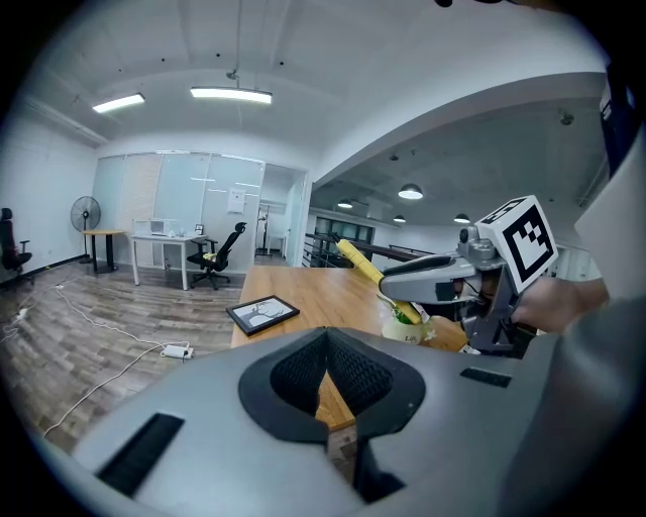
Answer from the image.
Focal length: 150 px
depth of the spot at pixel (459, 202)
A rough figure will do. Around 420 cm
depth of the spot at pixel (206, 208)
A rough figure will do. Around 256 cm
depth of the spot at pixel (401, 242)
A rough figure will do. Around 613 cm
depth of the spot at pixel (274, 122)
A rough figure will do. Around 264 cm
depth of the spot at pixel (236, 180)
A rough figure will do. Around 273 cm
depth of the spot at pixel (297, 315)
A rough figure will do. Around 51 cm
